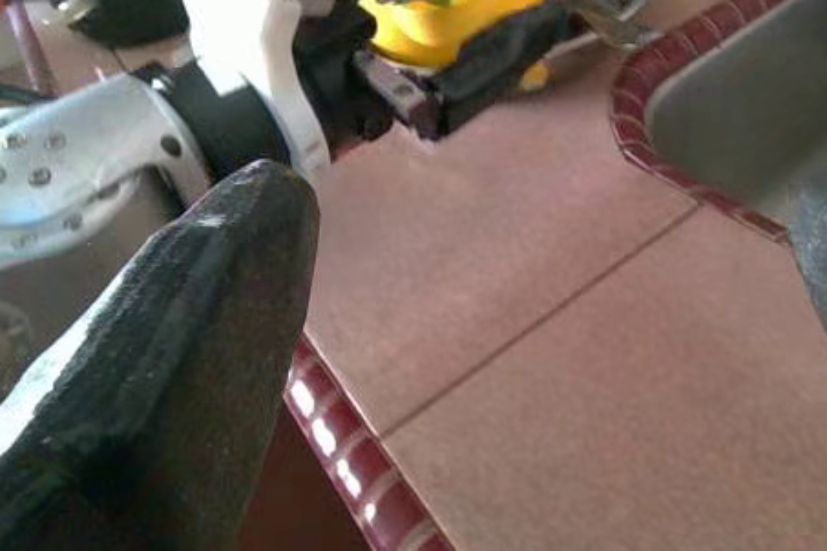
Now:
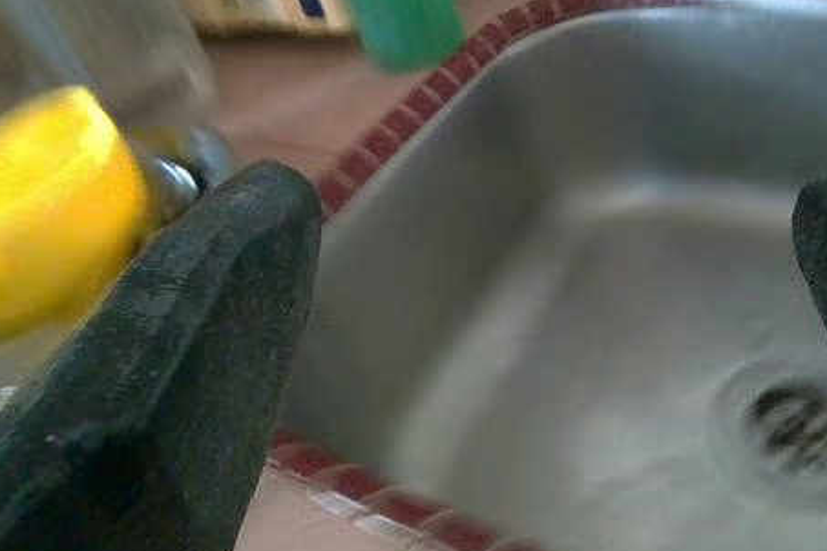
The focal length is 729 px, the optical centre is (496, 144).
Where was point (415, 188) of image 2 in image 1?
[785, 39]
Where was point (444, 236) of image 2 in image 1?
[792, 92]
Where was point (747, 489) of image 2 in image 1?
out of view
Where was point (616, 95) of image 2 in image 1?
out of view
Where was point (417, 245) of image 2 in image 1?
[770, 91]
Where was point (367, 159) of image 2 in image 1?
[754, 0]
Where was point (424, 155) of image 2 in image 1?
[800, 11]
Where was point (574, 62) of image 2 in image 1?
out of view
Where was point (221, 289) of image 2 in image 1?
on the gripper
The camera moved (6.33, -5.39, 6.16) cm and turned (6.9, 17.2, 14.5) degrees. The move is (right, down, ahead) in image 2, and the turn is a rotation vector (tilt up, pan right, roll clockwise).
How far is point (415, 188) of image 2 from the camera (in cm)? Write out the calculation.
Match in image 1: (785, 39)
Lens distortion: small
Corrected for the turn = (785, 39) rotated by (-6.9, -17.2, -14.5) degrees = (531, 94)
Disparity in x = 531 - 415 = 116 px
Pixels from centre = 531 - 496 = 35 px
Depth = (focal length * move right - pixels from centre * move ahead) / disparity = (729 * 6.33 - 35 * 6.16) / 116 = (4614.57 - 215.6) / 116 = 4398.97 / 116 = 37.9 cm
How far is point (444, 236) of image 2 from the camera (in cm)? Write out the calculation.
Match in image 1: (792, 92)
Lens distortion: small
Corrected for the turn = (792, 92) rotated by (-6.9, -17.2, -14.5) degrees = (550, 139)
Disparity in x = 550 - 444 = 106 px
Pixels from centre = 550 - 496 = 54 px
Depth = (focal length * move right - pixels from centre * move ahead) / disparity = (729 * 6.33 - 54 * 6.16) / 106 = (4614.57 - 332.64) / 106 = 4281.93 / 106 = 40.4 cm
